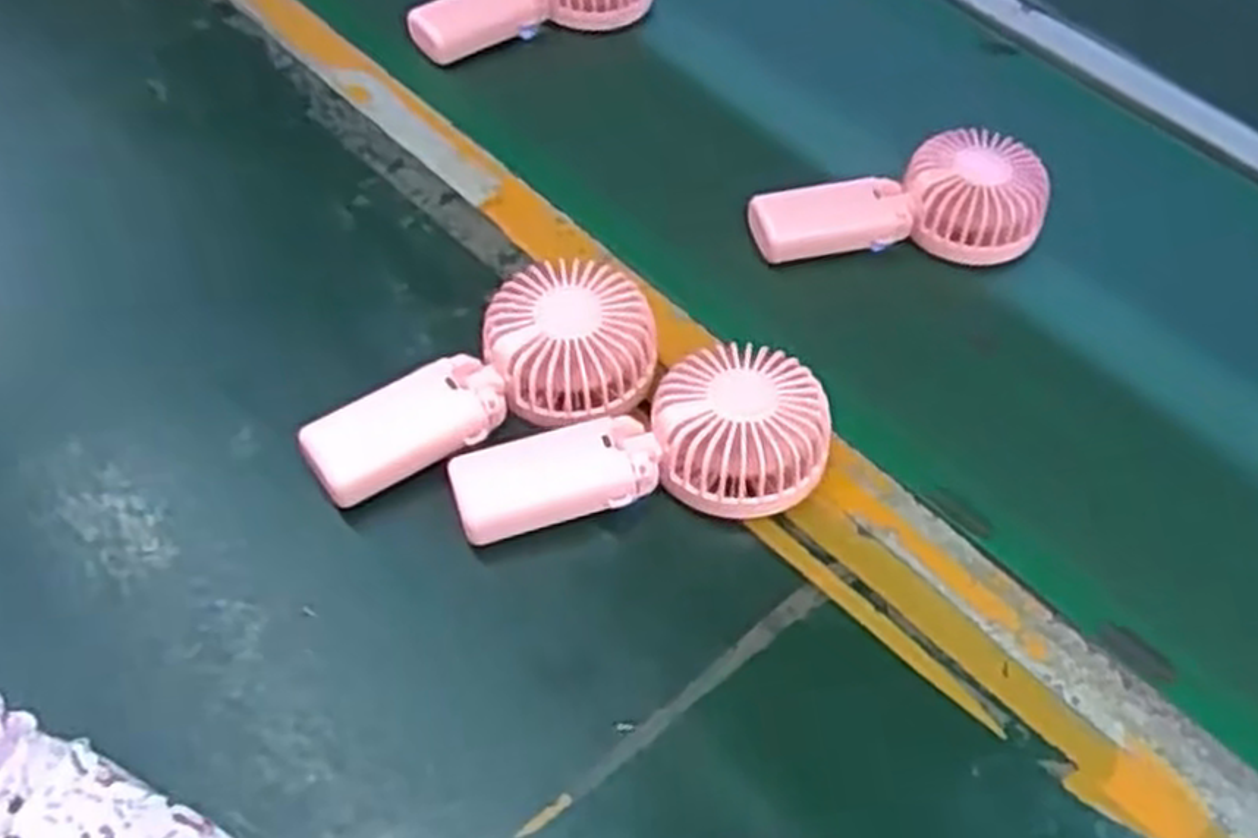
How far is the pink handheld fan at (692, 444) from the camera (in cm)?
53.6
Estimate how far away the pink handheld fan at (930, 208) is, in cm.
67.0
